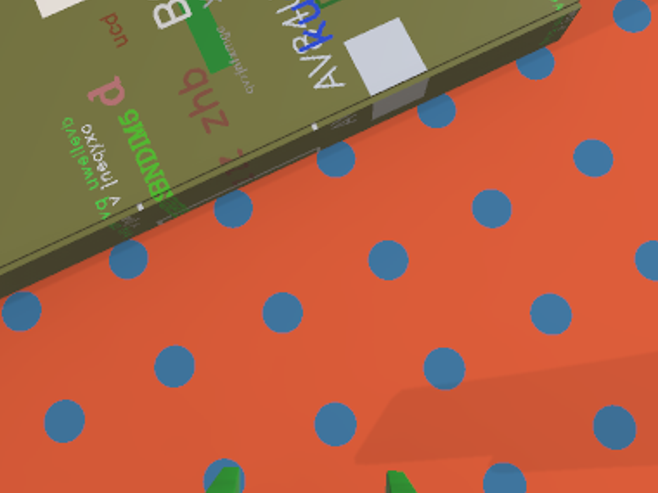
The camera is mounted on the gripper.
1. Length of the straight line joining pixel (125,38) and the book located at (94,16) in metres?
0.007 metres
2. What distance separates the book located at (94,16) from the camera in metres?
0.125 metres
3. i need the depth for pixel (371,350)
I need it in metres.
0.131 metres
4. Give the 3D distance separating pixel (371,350) and pixel (40,239). I need it in metres.
0.059 metres
5. What's the range from the camera to pixel (284,376) in metres?
0.130 metres
